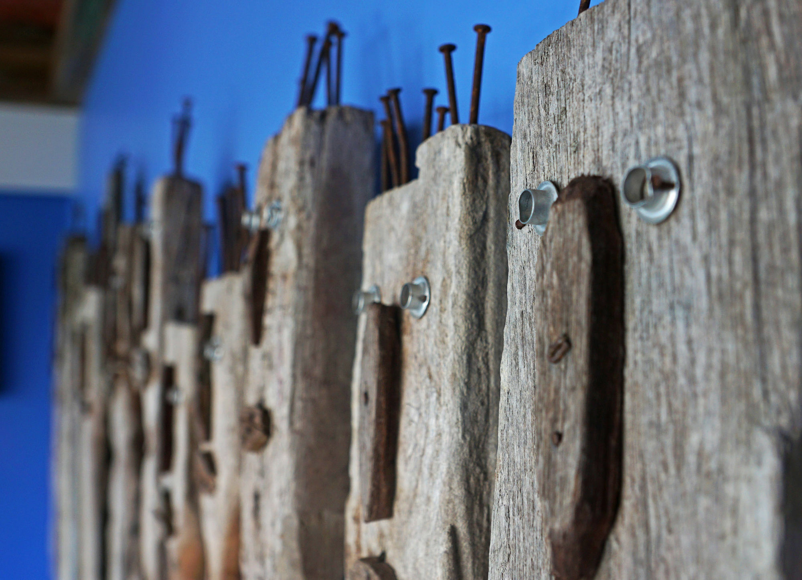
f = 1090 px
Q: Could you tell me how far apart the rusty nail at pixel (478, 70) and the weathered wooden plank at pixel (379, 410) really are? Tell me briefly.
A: Estimated: 16.2 cm.
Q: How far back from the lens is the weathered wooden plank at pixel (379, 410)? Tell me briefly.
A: 50.7 cm from the camera.
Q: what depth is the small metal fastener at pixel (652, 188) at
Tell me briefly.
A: 37.3 cm.
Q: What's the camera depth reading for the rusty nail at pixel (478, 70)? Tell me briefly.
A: Somewhere near 49.3 cm.
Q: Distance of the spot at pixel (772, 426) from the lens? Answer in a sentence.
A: It's roughly 34.2 cm from the lens.
